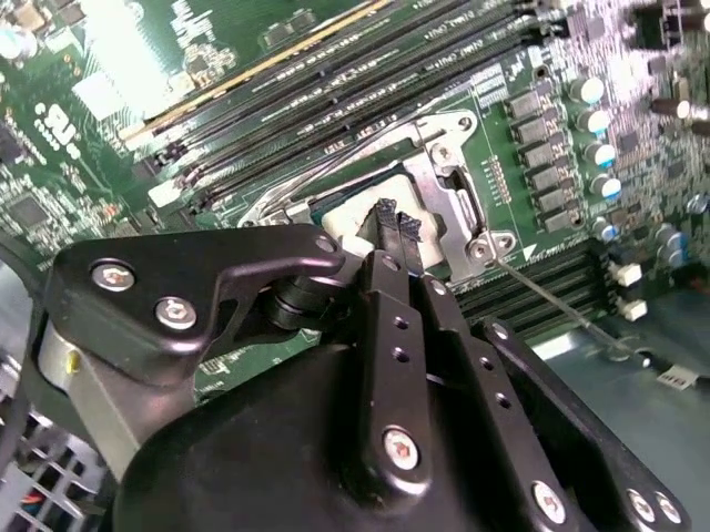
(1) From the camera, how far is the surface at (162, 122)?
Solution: 16 centimetres
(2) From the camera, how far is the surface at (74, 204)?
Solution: 17 centimetres
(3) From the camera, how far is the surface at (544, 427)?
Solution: 10 centimetres
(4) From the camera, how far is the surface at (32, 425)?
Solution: 23 centimetres
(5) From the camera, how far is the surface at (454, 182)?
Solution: 18 centimetres
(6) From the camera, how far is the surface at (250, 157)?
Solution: 16 centimetres
